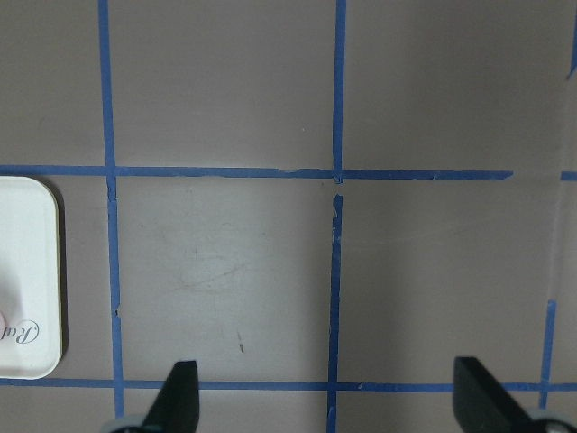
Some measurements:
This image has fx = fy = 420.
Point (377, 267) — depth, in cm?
45.7 cm.

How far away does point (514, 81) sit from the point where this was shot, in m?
0.432 m.

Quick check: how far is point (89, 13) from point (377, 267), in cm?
39.8 cm.

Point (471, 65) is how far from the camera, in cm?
43.0 cm.

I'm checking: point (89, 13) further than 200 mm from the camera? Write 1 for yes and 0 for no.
1

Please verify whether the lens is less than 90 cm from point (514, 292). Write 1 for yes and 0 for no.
1

